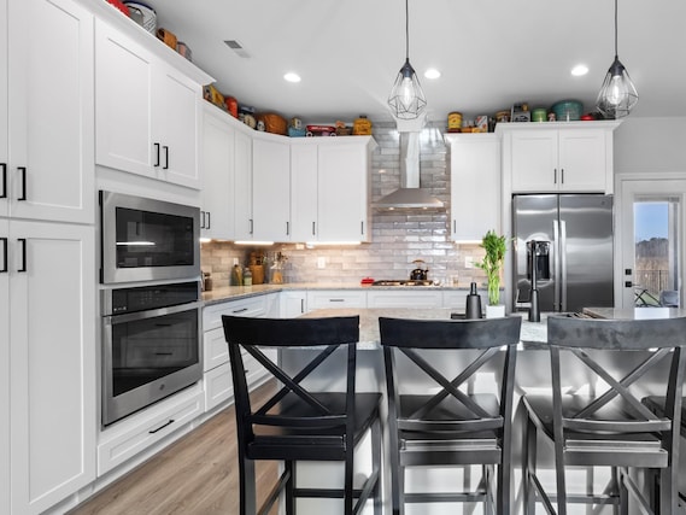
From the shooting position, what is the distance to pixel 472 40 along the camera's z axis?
3.38 m

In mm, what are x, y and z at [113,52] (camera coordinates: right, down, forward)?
(-1181, -1056, 2416)

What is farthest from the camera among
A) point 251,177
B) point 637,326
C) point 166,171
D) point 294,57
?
point 251,177

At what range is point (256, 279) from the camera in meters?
5.19

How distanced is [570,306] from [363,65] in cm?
286

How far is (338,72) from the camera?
3990 millimetres

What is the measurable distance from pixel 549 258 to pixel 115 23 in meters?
3.83

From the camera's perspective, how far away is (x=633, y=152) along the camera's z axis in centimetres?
517

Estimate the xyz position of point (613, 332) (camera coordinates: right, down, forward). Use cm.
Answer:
(78, 22, 137)

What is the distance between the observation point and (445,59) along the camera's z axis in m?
3.71

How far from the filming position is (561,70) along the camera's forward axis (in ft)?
12.9

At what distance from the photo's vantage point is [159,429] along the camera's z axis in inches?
108

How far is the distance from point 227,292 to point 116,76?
211 cm

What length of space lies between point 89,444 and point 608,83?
305 centimetres

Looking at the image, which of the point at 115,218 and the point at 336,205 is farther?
the point at 336,205

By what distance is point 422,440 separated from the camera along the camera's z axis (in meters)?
1.48

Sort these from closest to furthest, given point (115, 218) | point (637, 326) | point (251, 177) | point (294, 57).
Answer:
point (637, 326), point (115, 218), point (294, 57), point (251, 177)

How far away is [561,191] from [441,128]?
4.78 feet

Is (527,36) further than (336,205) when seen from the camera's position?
No

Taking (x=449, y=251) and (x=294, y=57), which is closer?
(x=294, y=57)

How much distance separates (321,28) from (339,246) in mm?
2627

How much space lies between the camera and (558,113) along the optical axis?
4.66 meters

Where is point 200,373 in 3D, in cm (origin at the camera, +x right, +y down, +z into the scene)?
(-97, 78, 318)
